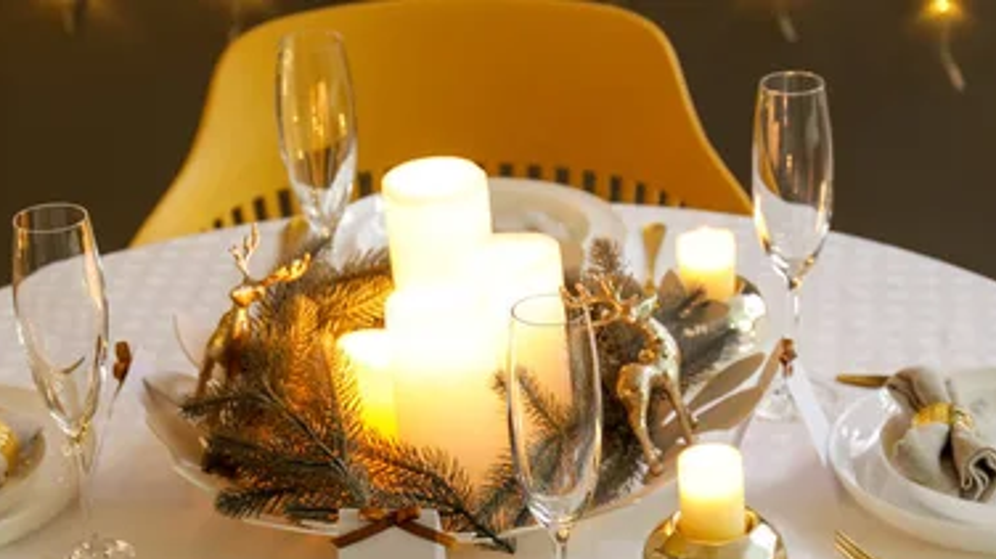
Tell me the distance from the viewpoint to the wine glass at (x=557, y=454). Roughly 1.91 meters.
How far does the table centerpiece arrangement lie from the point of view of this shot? Roughly 2.08 meters.
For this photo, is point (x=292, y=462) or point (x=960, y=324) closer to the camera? Point (x=292, y=462).
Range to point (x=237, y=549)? Roughly 2.22 meters.
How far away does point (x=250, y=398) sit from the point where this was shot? Roughly 2.18 meters.
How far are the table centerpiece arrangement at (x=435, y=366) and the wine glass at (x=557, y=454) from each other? Roughly 0.20 meters.
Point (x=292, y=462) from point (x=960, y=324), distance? Roughly 0.65 meters.
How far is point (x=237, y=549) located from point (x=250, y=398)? Roughly 0.11 meters.
